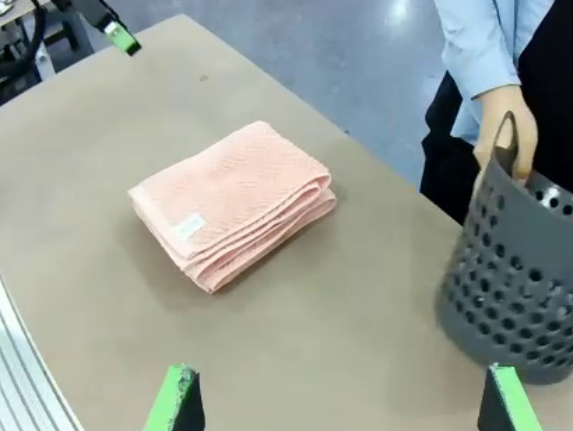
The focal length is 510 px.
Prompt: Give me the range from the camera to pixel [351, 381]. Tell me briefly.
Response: It's roughly 588mm from the lens.

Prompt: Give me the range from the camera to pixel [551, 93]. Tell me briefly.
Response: It's roughly 623mm from the lens.

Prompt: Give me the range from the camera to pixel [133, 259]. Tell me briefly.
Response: It's roughly 707mm from the lens.

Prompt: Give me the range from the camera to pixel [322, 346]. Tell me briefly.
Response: It's roughly 619mm from the lens.

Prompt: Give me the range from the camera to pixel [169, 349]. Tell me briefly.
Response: It's roughly 623mm from the lens.

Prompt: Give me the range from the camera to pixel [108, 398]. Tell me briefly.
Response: It's roughly 583mm from the lens.

